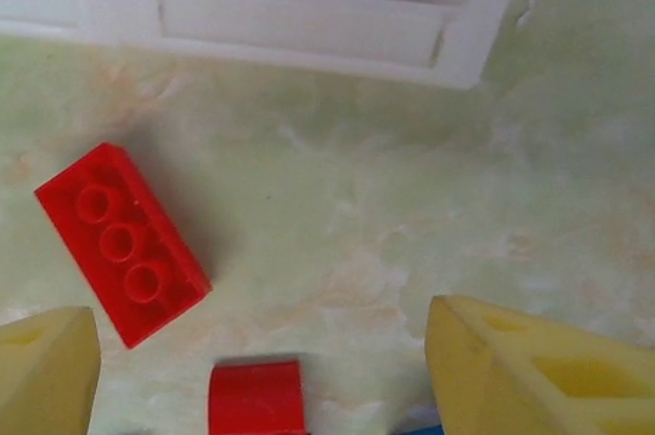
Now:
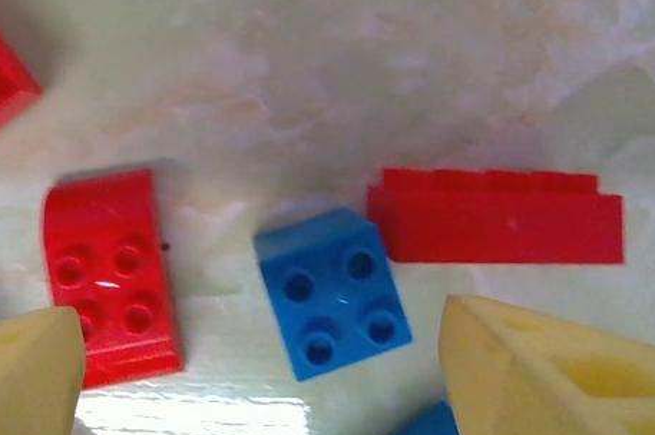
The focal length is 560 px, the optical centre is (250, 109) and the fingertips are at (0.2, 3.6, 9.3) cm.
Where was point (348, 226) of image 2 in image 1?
out of view
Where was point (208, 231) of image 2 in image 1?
[347, 425]
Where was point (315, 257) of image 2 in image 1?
out of view
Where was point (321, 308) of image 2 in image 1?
out of view
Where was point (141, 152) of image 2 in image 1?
[290, 344]
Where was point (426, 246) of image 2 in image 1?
out of view
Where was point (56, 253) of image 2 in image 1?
out of view
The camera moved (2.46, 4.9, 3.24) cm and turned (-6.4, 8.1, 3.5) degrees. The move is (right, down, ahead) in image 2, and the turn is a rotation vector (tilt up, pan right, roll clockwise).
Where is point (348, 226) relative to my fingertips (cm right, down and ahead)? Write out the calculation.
In image 1: out of view, so can't triangulate
Depth by eye ≈ 15.0 cm
Right of the camera = (x - centre x) × depth / focal length = (348 - 250) × 15.0 / 560 = 2.6 cm
Down from the camera = (y - centre y) × depth / focal length = (226 - 109) × 15.0 / 560 = 3.1 cm
Offset = (right, down, depth) - fingertips = (2.6, 3.1, 15.0) - (0.2, 3.6, 9.3) = (2.4, -0.5, 5.7) cm
Between the fingers? no
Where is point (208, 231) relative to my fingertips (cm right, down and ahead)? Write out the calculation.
In image 1: (347, 425)
Lens distortion: small
Without the rotation = (347, 425) rotated by (6.4, -8.1, -3.5) degrees = (280, 339)
Shift in y = 339 - 231 = 108 px
Pixels from centre = 339 - 109 = 230 px
Depth = (focal length × move down - pixels from centre × move ahead) / shift = (560 × 4.9 - 230 × 3.24) / 108 = (2744 - 745.2) / 108 = 1998.8 / 108 = 18.5 cm
Right of the camera = (x - centre x) × depth / focal length = (208 - 250) × 18.5 / 560 = -1.4 cm
Down from the camera = (y - centre y) × depth / focal length = (231 - 109) × 18.5 / 560 = 4.0 cm
Offset = (right, down, depth) - fingertips = (-1.4, 4.0, 18.5) - (0.2, 3.6, 9.3) = (-1.6, 0.4, 9.2) cm
Between the fingers? no
